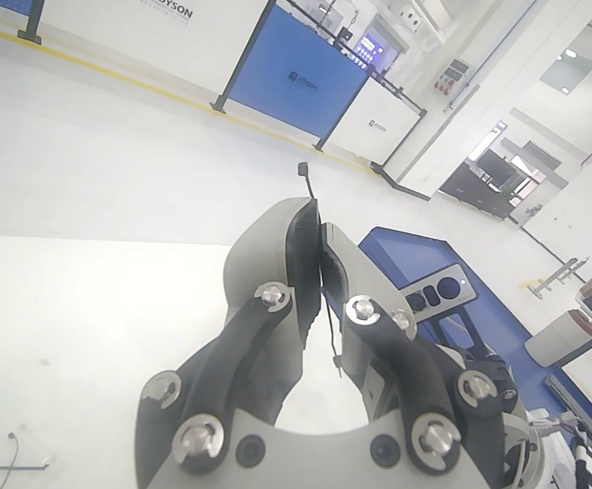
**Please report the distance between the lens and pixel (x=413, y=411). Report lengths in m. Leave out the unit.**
0.06

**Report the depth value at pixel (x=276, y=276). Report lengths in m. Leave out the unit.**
0.10

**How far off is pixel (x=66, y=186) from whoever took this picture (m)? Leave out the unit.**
1.49

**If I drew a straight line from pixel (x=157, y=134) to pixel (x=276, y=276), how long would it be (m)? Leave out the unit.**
2.46

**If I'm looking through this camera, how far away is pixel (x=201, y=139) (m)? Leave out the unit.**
2.54

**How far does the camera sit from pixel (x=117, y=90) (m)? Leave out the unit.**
2.36

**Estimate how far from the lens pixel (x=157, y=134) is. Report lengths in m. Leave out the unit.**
2.23

